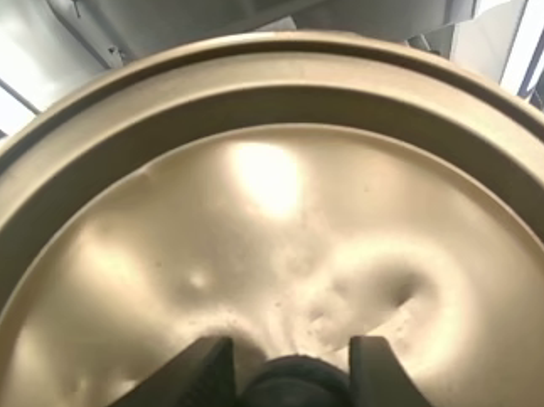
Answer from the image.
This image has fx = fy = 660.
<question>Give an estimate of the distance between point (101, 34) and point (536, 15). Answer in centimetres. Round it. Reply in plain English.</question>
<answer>Straight-line distance, point (101, 34) to point (536, 15): 115 cm.</answer>
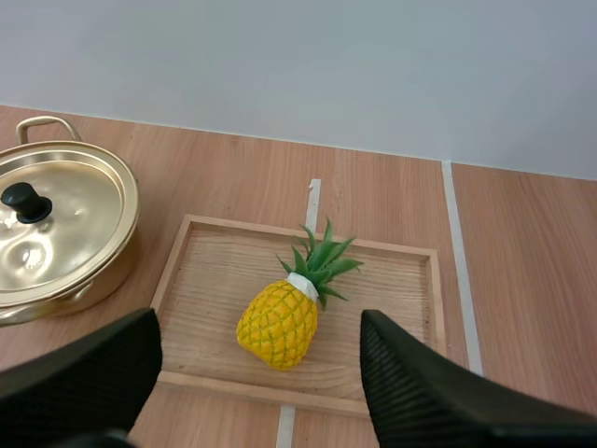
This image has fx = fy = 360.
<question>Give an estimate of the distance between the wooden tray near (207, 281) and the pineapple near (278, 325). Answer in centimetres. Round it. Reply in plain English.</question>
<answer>Straight-line distance, the wooden tray near (207, 281) to the pineapple near (278, 325): 11 cm.</answer>
